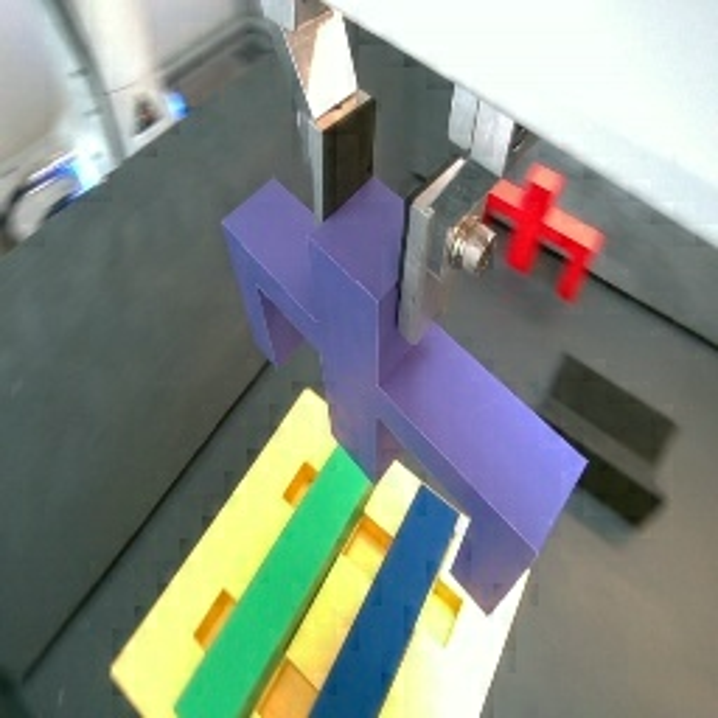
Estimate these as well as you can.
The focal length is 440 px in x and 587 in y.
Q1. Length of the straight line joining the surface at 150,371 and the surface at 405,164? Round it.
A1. 0.43 m.

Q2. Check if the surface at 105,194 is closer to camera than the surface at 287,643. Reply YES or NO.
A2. NO.

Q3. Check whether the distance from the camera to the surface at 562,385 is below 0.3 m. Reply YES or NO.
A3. NO.

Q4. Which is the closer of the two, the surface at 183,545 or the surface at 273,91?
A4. The surface at 183,545.

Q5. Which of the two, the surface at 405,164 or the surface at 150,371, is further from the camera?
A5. The surface at 405,164.

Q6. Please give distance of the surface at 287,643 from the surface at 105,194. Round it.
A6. 0.33 m.

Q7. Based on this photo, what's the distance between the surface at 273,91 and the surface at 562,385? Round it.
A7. 0.42 m.

